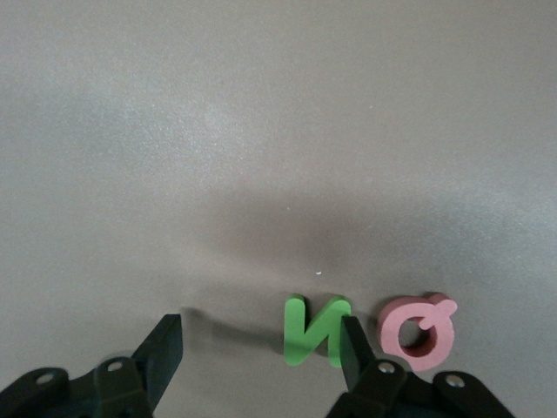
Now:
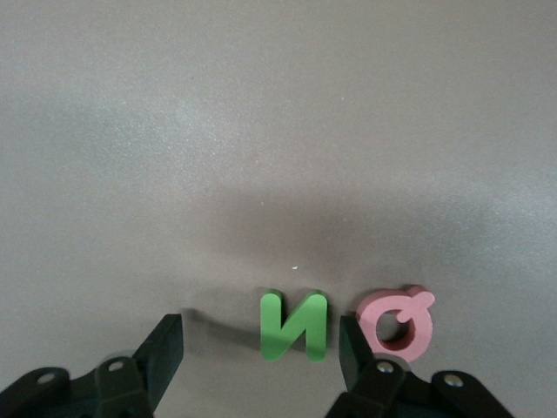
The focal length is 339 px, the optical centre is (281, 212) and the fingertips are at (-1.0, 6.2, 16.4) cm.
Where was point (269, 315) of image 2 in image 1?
[293, 320]
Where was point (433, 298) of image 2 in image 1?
[456, 306]
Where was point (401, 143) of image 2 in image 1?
[427, 152]
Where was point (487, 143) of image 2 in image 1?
[512, 154]
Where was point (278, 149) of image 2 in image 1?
[305, 155]
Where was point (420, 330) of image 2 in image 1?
[442, 337]
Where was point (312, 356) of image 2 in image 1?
[334, 361]
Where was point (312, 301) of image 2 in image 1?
[335, 307]
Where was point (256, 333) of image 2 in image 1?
[280, 338]
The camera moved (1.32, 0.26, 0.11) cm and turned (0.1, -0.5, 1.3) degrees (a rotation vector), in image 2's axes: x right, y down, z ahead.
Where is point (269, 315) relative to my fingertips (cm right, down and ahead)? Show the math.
Same point in image 1: (293, 320)
Lens distortion: small
With the camera's turn undone = (293, 320) rotated by (-0.1, 0.5, -1.3) degrees = (298, 320)
Shift in x = 298 − 269 = 29 px
Pixels from centre = 298 − 281 = 17 px
Depth = (focal length × move right − pixels from centre × move ahead) ÷ shift = (339 × 1.32 − 17 × 0.11) ÷ 29 = (447.48 − 1.87) ÷ 29 = 445.61 ÷ 29 = 15.4 cm
Right of the camera = (x − centre x) × depth ÷ focal length = (269 − 281) × 15.4 ÷ 339 = -0.5 cm
Down from the camera = (y − centre y) × depth ÷ focal length = (315 − 212) × 15.4 ÷ 339 = 4.7 cm
Offset = (right, down, depth) − fingertips = (-0.5, 4.7, 15.4) − (-1.0, 6.2, 16.4) = (0.5, -1.5, -1.0) cm
Is that point where the fingertips would close? maybe
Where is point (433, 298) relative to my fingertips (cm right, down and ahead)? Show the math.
Same point in image 1: (456, 306)
Lens distortion: small
With the camera's turn undone = (456, 306) rotated by (-0.1, 0.5, -1.3) degrees = (462, 303)
Shift in x = 462 − 433 = 29 px
Pixels from centre = 462 − 281 = 181 px
Depth = (focal length × move right − pixels from centre × move ahead) ÷ shift = (339 × 1.32 − 181 × 0.11) ÷ 29 = (447.48 − 19.91) ÷ 29 = 427.57 ÷ 29 = 14.7 cm
Right of the camera = (x − centre x) × depth ÷ focal length = (433 − 281) × 14.7 ÷ 339 = 6.6 cm
Down from the camera = (y − centre y) × depth ÷ focal length = (298 − 212) × 14.7 ÷ 339 = 3.7 cm
Offset = (right, down, depth) − fingertips = (6.6, 3.7, 14.7) − (-1.0, 6.2, 16.4) = (7.6, -2.5, -1.7) cm
Is that point where the fingertips would close? no
